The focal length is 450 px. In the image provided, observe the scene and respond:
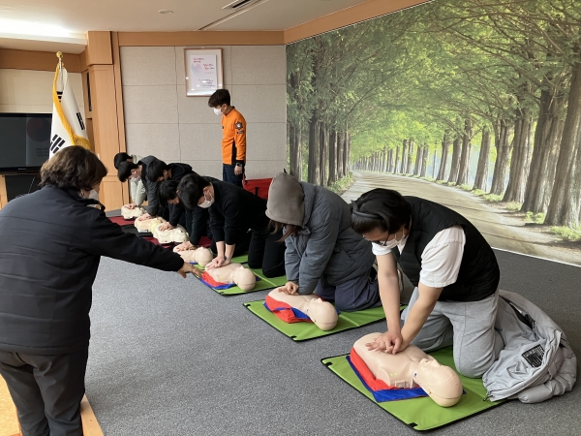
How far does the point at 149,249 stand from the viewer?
5.89 ft

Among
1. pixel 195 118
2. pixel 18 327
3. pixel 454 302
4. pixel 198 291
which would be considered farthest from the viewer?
pixel 195 118

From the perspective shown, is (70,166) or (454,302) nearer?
(70,166)

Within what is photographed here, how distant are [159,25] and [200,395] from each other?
5791 mm

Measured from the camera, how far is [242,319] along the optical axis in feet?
9.32

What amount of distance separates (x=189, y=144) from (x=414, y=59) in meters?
3.66

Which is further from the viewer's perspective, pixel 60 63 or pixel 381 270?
pixel 60 63

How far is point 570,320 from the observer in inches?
108

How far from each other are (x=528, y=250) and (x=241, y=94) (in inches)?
184

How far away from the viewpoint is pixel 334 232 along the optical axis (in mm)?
2717

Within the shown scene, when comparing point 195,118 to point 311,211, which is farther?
point 195,118

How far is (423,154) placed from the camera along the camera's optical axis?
17.3 ft

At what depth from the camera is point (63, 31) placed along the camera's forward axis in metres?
6.55

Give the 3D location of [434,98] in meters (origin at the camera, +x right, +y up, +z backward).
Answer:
(1.58, 1.31, -4.92)

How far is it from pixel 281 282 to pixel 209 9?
3.85m

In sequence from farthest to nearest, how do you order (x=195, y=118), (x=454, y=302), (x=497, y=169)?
(x=195, y=118)
(x=497, y=169)
(x=454, y=302)

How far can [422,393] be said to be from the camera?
2.00 meters

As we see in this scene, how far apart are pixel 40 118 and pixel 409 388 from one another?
6582mm

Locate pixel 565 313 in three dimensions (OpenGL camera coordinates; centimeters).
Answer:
(174, -60, -283)

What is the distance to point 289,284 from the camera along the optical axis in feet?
9.49

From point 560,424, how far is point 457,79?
12.1 feet

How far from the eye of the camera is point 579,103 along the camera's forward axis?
376 centimetres

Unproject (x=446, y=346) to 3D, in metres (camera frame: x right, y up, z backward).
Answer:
(0.84, -0.69, -2.42)
